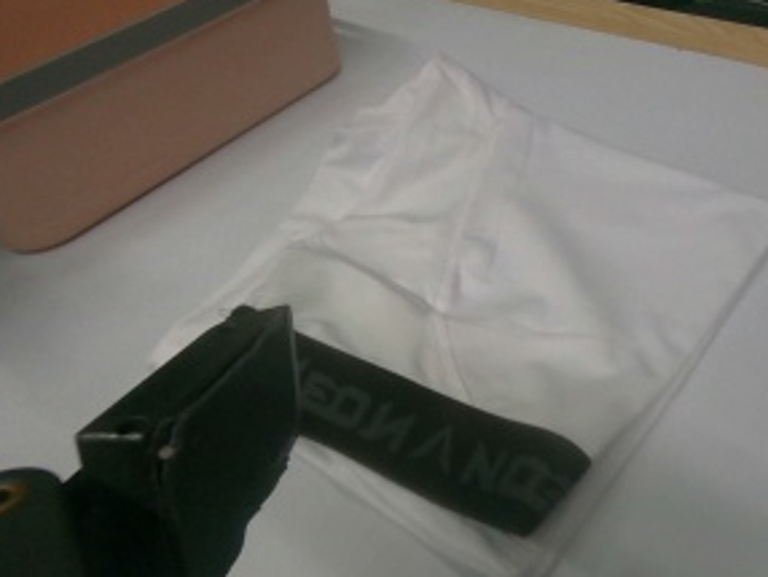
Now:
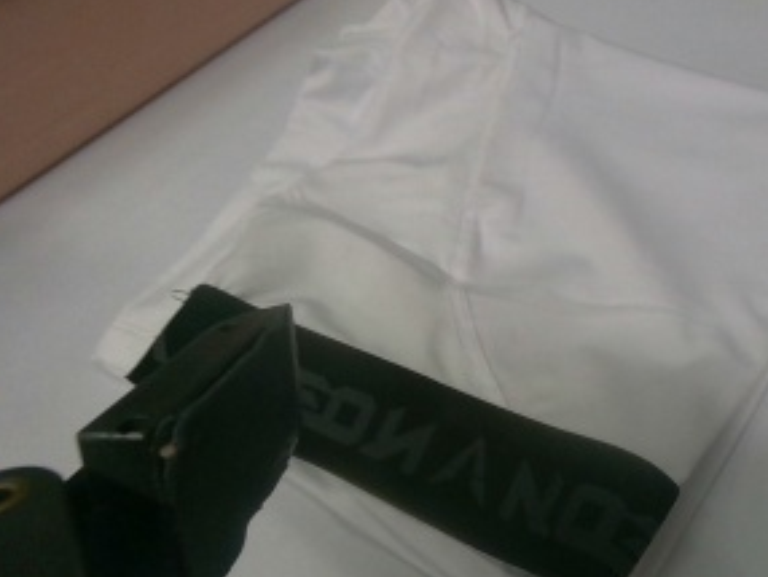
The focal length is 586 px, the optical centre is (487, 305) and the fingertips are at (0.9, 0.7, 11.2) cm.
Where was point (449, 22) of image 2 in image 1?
[445, 110]
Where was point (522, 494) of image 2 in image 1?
[477, 465]
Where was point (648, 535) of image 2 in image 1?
[564, 489]
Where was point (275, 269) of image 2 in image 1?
[298, 297]
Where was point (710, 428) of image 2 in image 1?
[621, 421]
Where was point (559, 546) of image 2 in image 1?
[500, 498]
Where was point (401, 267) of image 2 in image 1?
[396, 298]
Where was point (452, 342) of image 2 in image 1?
[432, 356]
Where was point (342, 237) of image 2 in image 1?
[351, 274]
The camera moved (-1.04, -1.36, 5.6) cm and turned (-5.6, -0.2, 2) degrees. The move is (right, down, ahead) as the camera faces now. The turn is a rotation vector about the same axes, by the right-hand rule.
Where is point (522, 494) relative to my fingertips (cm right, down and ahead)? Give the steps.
Same point in image 1: (477, 465)
Lens distortion: small
Without the rotation = (477, 465) rotated by (5.6, 0.2, -2) degrees = (484, 405)
Parallax in y = 405 - 494 = -89 px
Pixels from centre = 405 - 305 = 100 px
Depth = (focal length * move down - pixels from centre * move ahead) / parallax = (586 * (-1.36) - 100 * 5.6) / (-89) = (-796.96 - 560) / (-89) = -1356.96 / (-89) = 15.2 cm
Right of the camera = (x - centre x) * depth / focal length = (522 - 487) * 15.2 / 586 = 0.9 cm
Down from the camera = (y - centre y) * depth / focal length = (494 - 305) * 15.2 / 586 = 4.9 cm
From the fingertips = (right, down, depth) - fingertips = (0.9, 4.9, 15.2) - (0.9, 0.7, 11.2) = (0.0, 4.2, 4.0) cm
Would the fingertips close on that exact spot? no
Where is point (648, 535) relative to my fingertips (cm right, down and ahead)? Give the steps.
Same point in image 1: (564, 489)
Lens distortion: small
Without the rotation = (564, 489) rotated by (5.6, 0.2, -2) degrees = (569, 425)
Parallax in y = 425 - 535 = -110 px
Pixels from centre = 425 - 305 = 120 px
Depth = (focal length * move down - pixels from centre * move ahead) / parallax = (586 * (-1.36) - 120 * 5.6) / (-110) = (-796.96 - 672) / (-110) = -1468.96 / (-110) = 13.4 cm
Right of the camera = (x - centre x) * depth / focal length = (648 - 487) * 13.4 / 586 = 3.7 cm
Down from the camera = (y - centre y) * depth / focal length = (535 - 305) * 13.4 / 586 = 5.3 cm
From the fingertips = (right, down, depth) - fingertips = (3.7, 5.3, 13.4) - (0.9, 0.7, 11.2) = (2.8, 4.6, 2.2) cm
Would the fingertips close on that exact spot? no
